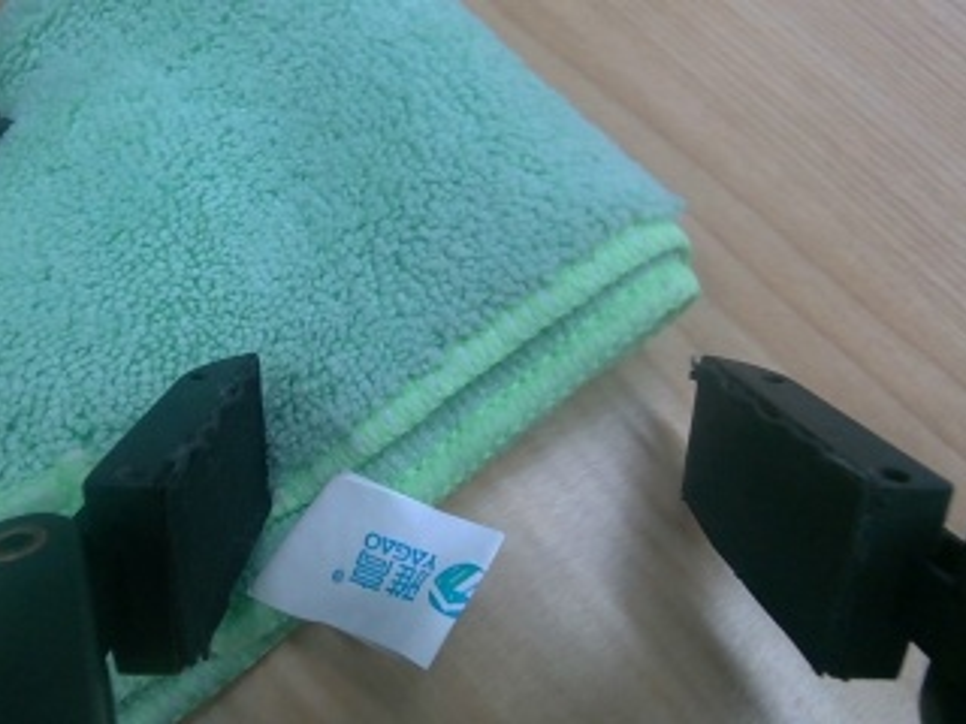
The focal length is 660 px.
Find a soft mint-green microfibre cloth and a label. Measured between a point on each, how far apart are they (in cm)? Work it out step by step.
Soft mint-green microfibre cloth: pixel (291, 179), depth ~ 10.0 cm
Label: pixel (375, 568), depth ~ 9.9 cm
Gap in the image plane ~ 6.1 cm
Depth gap = 10.0 - 9.9 = 0.1 cm
Straight-line distance = sqrt(gap in the image plane**2 + depth gap**2) = sqrt(6.1**2 + 0.1**2) = 6.1 cm
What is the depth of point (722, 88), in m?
0.141
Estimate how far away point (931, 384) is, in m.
0.113
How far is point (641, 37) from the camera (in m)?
0.147
